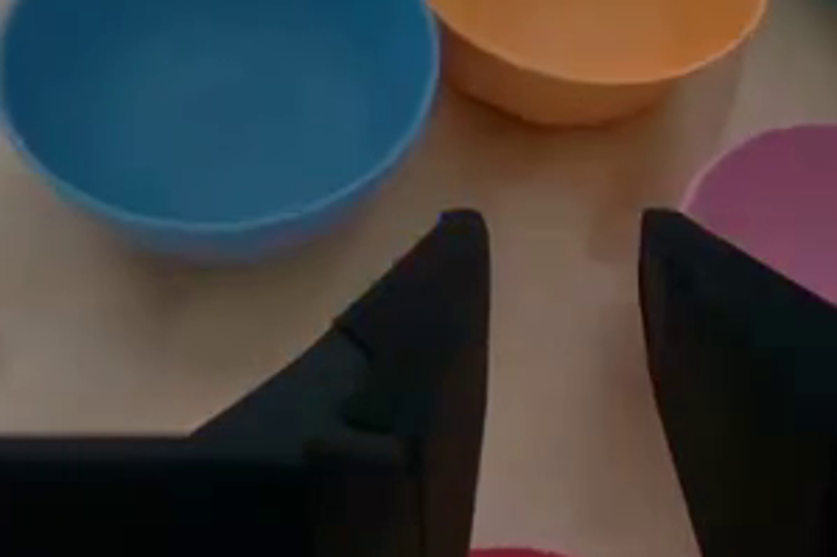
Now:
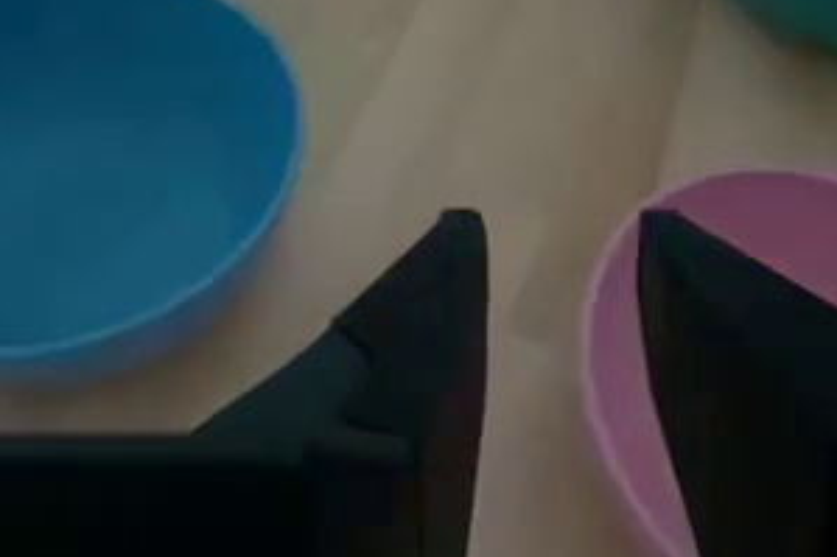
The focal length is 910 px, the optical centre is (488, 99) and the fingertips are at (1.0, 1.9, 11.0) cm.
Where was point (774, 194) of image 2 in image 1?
out of view
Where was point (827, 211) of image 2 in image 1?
out of view
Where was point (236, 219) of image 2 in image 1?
[377, 129]
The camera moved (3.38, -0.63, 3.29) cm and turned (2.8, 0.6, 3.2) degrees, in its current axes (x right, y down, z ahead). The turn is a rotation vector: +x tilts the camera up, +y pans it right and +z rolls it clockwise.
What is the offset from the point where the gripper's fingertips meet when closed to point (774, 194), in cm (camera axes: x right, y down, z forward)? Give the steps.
Same point in image 1: out of view, so can't triangulate
Depth by eye ≈ 30.9 cm
Right of the camera = (x - centre x) · depth / focal length = (774 - 488) · 30.9 / 910 = 9.7 cm
Down from the camera = (y - centre y) · depth / focal length = (194 - 99) · 30.9 / 910 = 3.2 cm
Offset = (right, down, depth) - fingertips = (9.7, 3.2, 30.9) - (1.0, 1.9, 11.0) = (8.7, 1.3, 19.9) cm
Between the fingers? no
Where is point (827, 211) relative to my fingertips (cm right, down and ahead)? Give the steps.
Same point in image 1: out of view, so can't triangulate
Depth by eye ≈ 31.0 cm
Right of the camera = (x - centre x) · depth / focal length = (827 - 488) · 31.0 / 910 = 11.5 cm
Down from the camera = (y - centre y) · depth / focal length = (211 - 99) · 31.0 / 910 = 3.8 cm
Offset = (right, down, depth) - fingertips = (11.5, 3.8, 31.0) - (1.0, 1.9, 11.0) = (10.5, 1.9, 20.0) cm
Between the fingers? no
